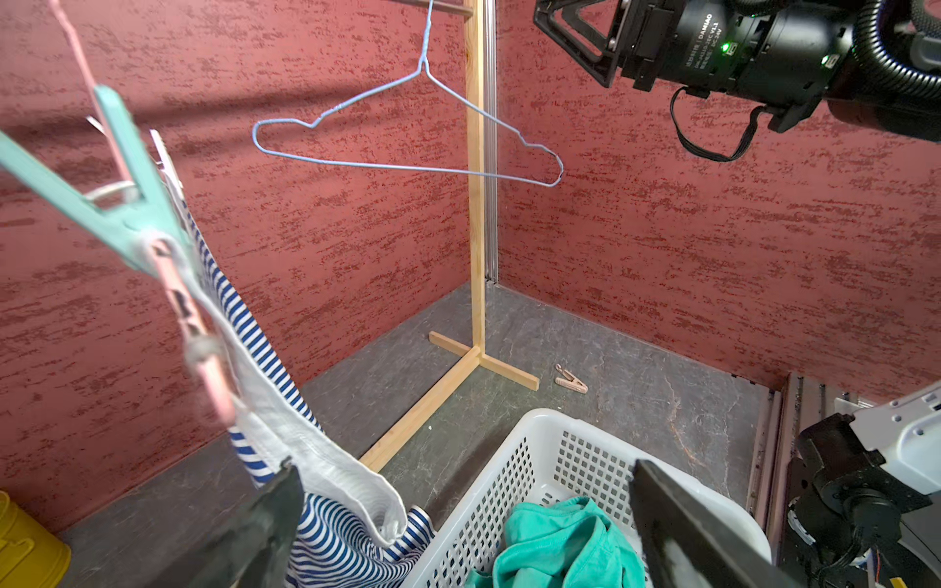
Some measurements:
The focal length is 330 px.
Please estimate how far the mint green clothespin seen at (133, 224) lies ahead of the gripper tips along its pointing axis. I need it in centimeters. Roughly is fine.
4 centimeters
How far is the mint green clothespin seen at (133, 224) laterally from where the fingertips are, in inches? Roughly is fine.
4 inches left
